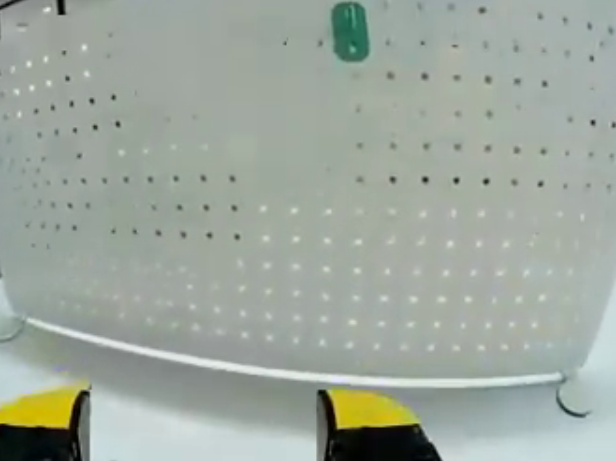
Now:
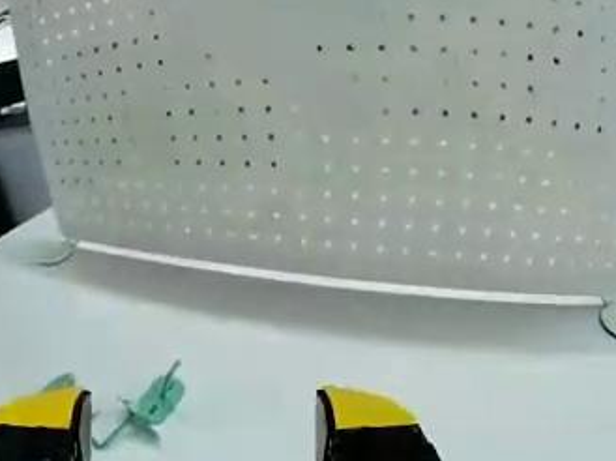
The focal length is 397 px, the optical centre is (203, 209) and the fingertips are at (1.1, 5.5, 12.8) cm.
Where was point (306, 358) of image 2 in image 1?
[255, 452]
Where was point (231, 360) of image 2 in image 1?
[176, 452]
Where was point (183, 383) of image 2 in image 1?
out of view
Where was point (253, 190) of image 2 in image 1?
[208, 269]
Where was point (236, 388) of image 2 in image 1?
out of view
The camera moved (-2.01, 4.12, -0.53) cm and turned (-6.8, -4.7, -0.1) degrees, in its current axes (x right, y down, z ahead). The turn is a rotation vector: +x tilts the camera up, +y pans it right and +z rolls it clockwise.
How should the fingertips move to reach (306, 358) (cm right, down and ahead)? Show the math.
Match in image 1: (255, 452)
Lens distortion: too large to triangulate
Depth by eye ~ 29.9 cm
Right of the camera ~ 8.4 cm
Down from the camera ~ 12.1 cm
From the fingertips = (right, down, depth) - fingertips = (8.4, 12.1, 29.9) - (1.1, 5.5, 12.8) = (7.3, 6.6, 17.1) cm
If I closed now, would that point be between the fingertips? no
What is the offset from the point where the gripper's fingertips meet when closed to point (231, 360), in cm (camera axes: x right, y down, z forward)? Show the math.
Match in image 1: (176, 452)
Lens distortion: too large to triangulate
Depth by eye ~ 31.1 cm
Right of the camera ~ 2.3 cm
Down from the camera ~ 12.5 cm
From the fingertips = (right, down, depth) - fingertips = (2.3, 12.5, 31.1) - (1.1, 5.5, 12.8) = (1.2, 7.0, 18.3) cm
If I closed now, would that point be between the fingertips? no
